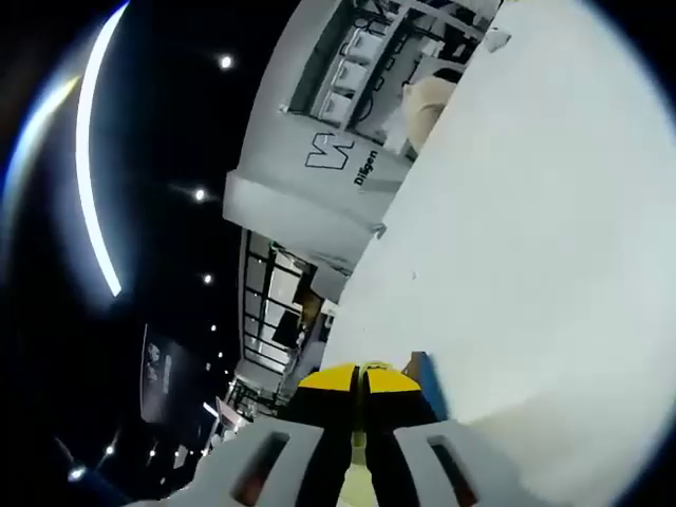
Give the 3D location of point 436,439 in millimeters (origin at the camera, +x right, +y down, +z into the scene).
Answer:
(26, 53, 48)

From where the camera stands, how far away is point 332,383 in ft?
0.299

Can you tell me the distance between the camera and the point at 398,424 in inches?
2.47

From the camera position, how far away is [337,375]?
100 mm

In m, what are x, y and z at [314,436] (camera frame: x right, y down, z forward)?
(-0.011, 0.050, 0.049)

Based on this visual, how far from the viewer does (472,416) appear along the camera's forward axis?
10.9cm

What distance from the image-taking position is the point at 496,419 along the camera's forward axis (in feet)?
0.296

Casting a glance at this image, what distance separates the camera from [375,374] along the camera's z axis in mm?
100

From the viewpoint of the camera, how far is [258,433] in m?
0.047

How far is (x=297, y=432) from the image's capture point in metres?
0.051

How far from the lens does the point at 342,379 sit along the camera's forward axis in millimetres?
95
